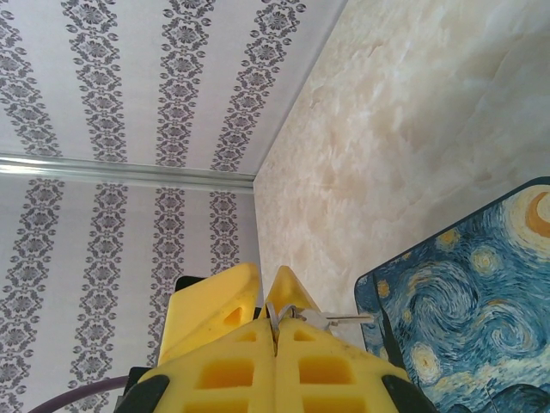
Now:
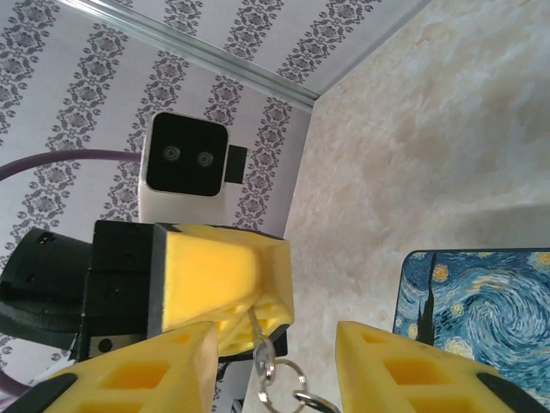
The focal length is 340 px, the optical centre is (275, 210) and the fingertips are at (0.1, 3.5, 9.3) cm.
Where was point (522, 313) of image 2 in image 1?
[451, 294]
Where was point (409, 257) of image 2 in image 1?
[356, 286]
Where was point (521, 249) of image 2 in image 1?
[428, 239]
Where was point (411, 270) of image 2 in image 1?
[362, 297]
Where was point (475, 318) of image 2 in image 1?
[422, 317]
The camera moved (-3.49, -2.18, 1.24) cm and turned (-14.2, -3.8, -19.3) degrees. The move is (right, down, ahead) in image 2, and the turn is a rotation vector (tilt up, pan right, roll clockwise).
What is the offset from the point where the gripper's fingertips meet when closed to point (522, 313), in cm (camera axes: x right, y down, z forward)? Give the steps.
In image 1: (451, 294)
Lens distortion: small
Corrected for the turn = (451, 294) rotated by (14.2, 3.8, 19.3) degrees = (447, 267)
Parallax in x = 447 − 522 = -75 px
Pixels from centre = 447 − 275 = 172 px
Depth = (focal length × move right − pixels from centre × move ahead) ÷ parallax = (340 × (-3.49) − 172 × 1.24) ÷ (-75) = (-1186.6 − 213.28) ÷ (-75) = -1399.88 ÷ (-75) = 18.7 cm
Right of the camera ≈ 13.9 cm
Down from the camera ≈ 5.8 cm
From the fingertips = (right, down, depth) − fingertips = (13.9, 5.8, 18.7) − (0.1, 3.5, 9.3) = (13.8, 2.3, 9.4) cm
Would the fingertips close on that exact spot? no
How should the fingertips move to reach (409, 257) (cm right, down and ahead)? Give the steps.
In image 1: (356, 286)
Lens distortion: small
Corrected for the turn = (356, 286) rotated by (14.2, 3.8, 19.3) degrees = (361, 228)
Parallax in x = 361 − 409 = -48 px
Pixels from centre = 361 − 275 = 86 px
Depth = (focal length × move right − pixels from centre × move ahead) ÷ parallax = (340 × (-3.49) − 86 × 1.24) ÷ (-48) = (-1186.6 − 106.64) ÷ (-48) = -1293.24 ÷ (-48) = 26.9 cm
Right of the camera = (x − centre x) × depth ÷ focal length = (409 − 275) × 26.9 ÷ 340 = 10.6 cm
Down from the camera = (y − centre y) × depth ÷ focal length = (257 − 210) × 26.9 ÷ 340 = 3.7 cm
From the fingertips = (right, down, depth) − fingertips = (10.6, 3.7, 26.9) − (0.1, 3.5, 9.3) = (10.5, 0.2, 17.6) cm
Would the fingertips close on that exact spot? no
